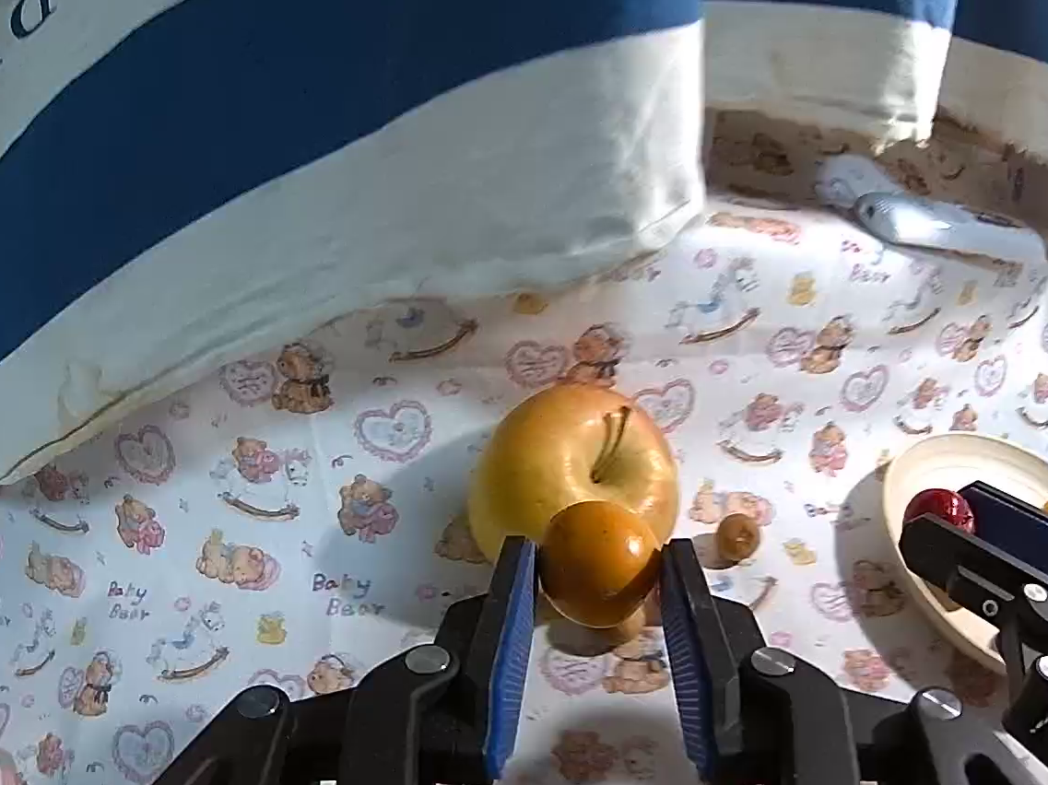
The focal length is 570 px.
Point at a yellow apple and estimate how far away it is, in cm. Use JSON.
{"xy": [571, 474], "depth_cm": 21.3}
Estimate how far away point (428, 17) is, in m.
0.096
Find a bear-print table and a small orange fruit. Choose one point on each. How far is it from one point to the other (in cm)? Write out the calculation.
Bear-print table: at (778, 380), depth ≈ 29.2 cm
Small orange fruit: at (598, 565), depth ≈ 11.5 cm
Offset in the image plane ≈ 10.9 cm
Depth offset = 29.2 - 11.5 = 17.7 cm
Straight-line distance = sqrt(offset in the image plane^2 + depth offset^2) = sqrt(10.9^2 + 17.7^2) = 20.8 cm
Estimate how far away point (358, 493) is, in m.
0.256
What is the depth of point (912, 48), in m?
0.142
